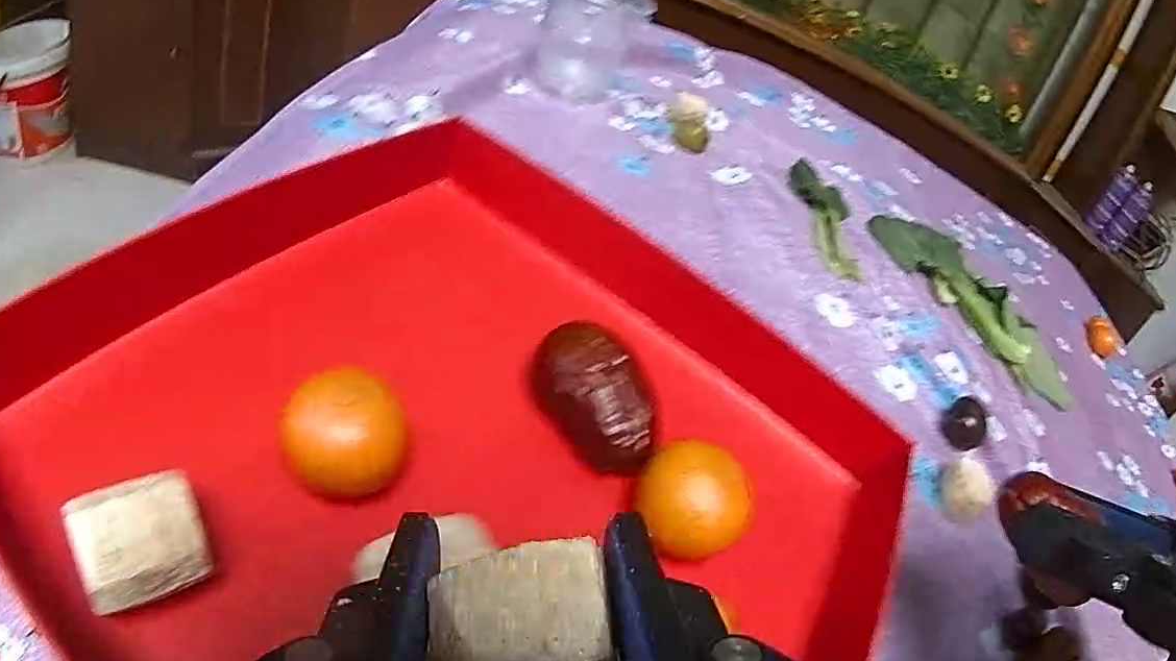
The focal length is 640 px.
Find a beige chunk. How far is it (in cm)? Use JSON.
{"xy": [140, 543], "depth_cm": 11.5}
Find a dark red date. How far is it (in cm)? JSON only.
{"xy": [594, 393], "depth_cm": 19.2}
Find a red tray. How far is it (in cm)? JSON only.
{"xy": [211, 244], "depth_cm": 18.6}
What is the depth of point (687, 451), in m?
0.181
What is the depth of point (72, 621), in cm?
11.5
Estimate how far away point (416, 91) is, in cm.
34.6
